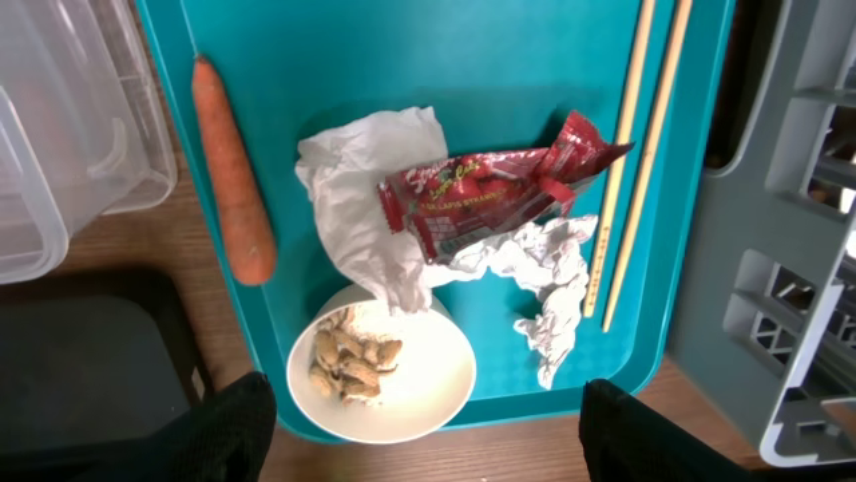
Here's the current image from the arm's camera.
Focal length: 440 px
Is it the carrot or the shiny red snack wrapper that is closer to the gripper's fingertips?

shiny red snack wrapper

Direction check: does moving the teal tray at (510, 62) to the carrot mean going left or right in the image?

left

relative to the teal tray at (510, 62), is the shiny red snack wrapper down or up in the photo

down

